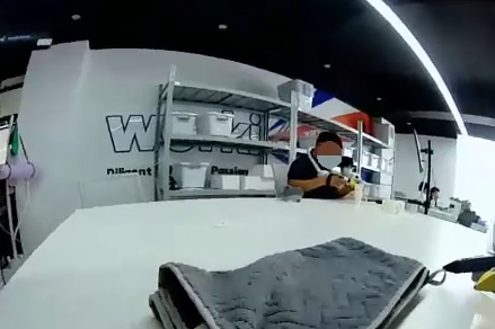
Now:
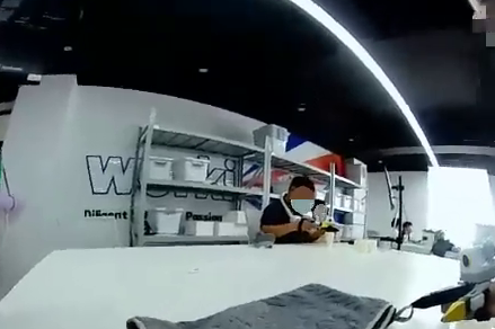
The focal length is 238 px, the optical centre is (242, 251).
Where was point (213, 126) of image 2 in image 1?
[236, 81]
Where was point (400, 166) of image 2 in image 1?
[429, 130]
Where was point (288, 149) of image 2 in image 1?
[314, 105]
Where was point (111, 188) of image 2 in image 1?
[133, 146]
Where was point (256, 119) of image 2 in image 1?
[281, 75]
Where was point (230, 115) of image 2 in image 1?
[254, 70]
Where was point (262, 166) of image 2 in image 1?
[288, 120]
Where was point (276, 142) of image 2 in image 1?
[302, 97]
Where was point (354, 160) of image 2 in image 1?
[382, 120]
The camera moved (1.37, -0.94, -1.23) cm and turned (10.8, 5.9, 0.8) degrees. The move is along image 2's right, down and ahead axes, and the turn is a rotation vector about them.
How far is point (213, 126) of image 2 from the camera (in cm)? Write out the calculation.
In image 1: (236, 81)
Lens distortion: too large to triangulate
Depth by eye: about 297.0 cm
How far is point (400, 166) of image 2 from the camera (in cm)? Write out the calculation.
In image 1: (429, 130)
Lens distortion: too large to triangulate
Depth by eye: about 505.0 cm
